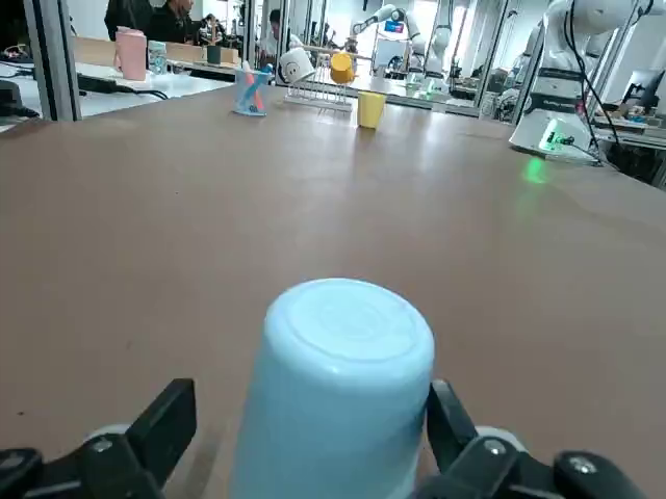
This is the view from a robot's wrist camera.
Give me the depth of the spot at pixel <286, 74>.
Around 128.3 cm.
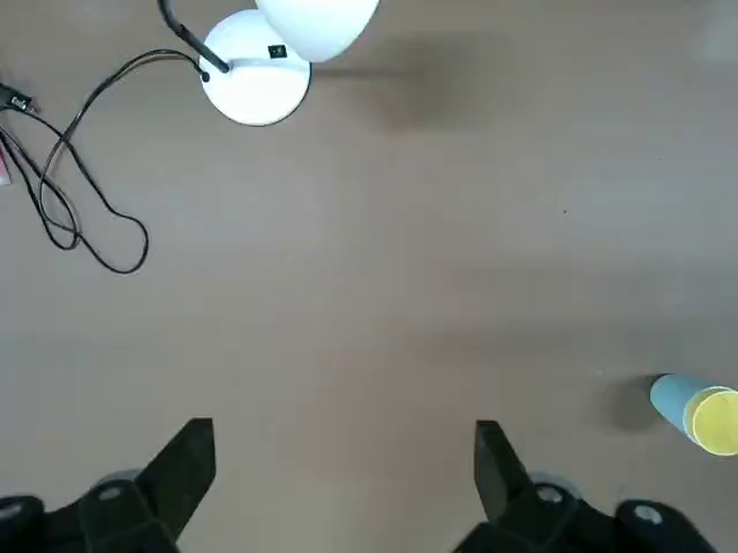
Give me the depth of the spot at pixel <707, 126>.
Around 57.0 cm.
